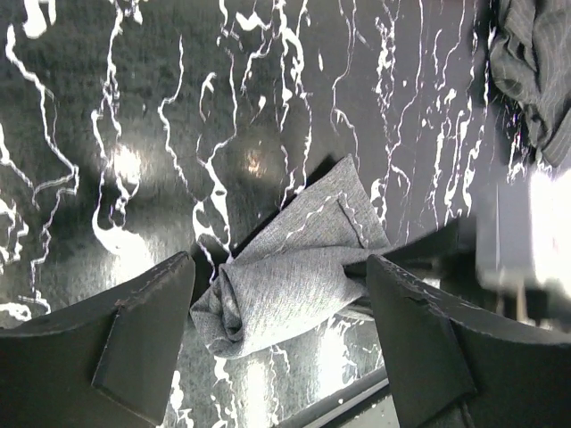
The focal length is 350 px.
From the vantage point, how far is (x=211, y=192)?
21.8 cm

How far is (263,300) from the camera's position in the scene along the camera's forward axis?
0.674 ft

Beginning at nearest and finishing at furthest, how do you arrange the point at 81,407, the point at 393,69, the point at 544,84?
the point at 81,407 → the point at 393,69 → the point at 544,84

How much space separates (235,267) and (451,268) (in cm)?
13.1

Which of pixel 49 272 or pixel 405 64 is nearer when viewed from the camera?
pixel 49 272

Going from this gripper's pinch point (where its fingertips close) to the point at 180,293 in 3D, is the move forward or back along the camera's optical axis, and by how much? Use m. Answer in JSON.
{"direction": "back", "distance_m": 0.021}

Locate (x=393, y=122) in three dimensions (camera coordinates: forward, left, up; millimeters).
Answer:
(312, -95, 85)

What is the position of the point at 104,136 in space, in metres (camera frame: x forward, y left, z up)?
(0.177, 0.093, 0.041)

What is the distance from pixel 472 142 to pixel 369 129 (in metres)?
0.184

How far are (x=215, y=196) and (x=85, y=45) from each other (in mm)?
103

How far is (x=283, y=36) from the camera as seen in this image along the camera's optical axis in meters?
0.229

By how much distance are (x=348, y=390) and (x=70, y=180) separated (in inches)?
12.11

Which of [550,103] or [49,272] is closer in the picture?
[49,272]

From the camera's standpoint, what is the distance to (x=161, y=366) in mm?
108

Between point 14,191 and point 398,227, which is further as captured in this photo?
point 398,227

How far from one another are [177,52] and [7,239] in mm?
127

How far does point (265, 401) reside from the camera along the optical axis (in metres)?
0.279

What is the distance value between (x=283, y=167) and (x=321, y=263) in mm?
74

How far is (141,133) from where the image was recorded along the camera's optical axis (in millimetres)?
187

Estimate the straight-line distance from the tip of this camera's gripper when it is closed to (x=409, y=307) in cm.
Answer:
6.2

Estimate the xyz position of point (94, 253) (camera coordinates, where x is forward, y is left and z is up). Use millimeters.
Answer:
(184, 102, -19)

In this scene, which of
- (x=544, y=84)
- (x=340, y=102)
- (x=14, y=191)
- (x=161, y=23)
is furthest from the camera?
(x=544, y=84)

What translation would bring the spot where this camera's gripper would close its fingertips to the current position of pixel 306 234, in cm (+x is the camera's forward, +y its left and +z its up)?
(12.1, -1.7, 0.6)

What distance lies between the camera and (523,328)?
7.4 centimetres

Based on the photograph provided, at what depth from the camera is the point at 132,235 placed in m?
0.194

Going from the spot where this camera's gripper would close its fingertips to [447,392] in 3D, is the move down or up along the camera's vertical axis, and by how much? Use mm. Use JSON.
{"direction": "down", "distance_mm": 21}

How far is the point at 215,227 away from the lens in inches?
8.83
